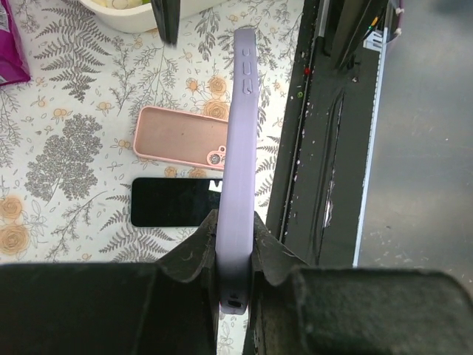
What's the depth of the lavender phone case seen at (233, 244) in this frame?
A) 9cm
B) 5cm
A)
open gripper how much for the lavender phone case seen at (233, 244) in cm? No need to be exact.
1cm
